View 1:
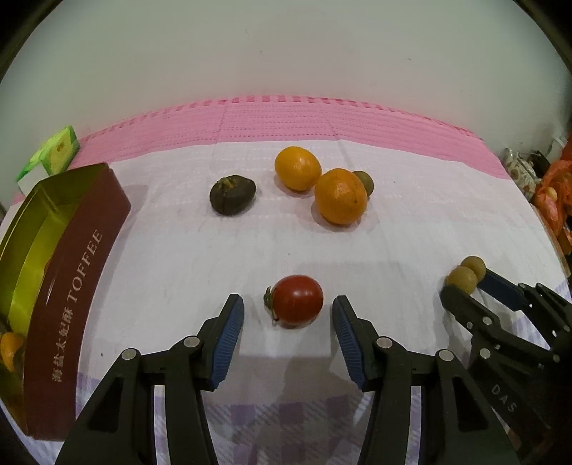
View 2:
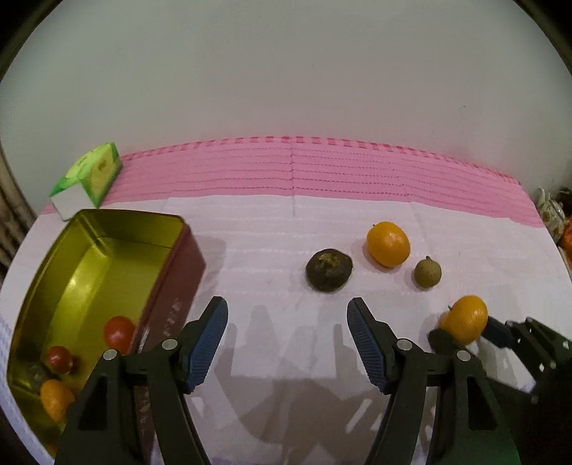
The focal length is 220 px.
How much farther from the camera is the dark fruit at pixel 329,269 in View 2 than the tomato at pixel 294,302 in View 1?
0.050 m
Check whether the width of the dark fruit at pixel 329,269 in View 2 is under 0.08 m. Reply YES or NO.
YES
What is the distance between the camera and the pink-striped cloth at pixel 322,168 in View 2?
0.279 m
